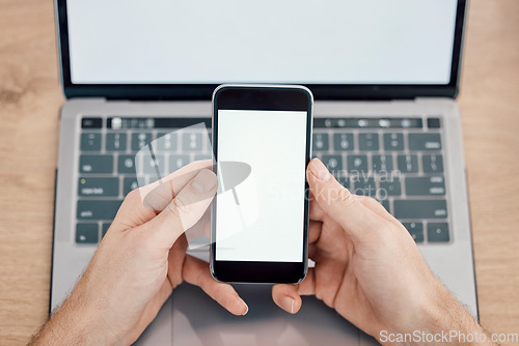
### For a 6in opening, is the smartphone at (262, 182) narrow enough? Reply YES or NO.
YES

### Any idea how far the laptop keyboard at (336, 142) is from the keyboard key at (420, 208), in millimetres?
about 81mm

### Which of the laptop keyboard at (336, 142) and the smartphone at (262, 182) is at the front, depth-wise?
the smartphone

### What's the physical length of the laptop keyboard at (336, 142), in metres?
about 0.276m

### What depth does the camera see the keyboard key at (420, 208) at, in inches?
about 17.9in

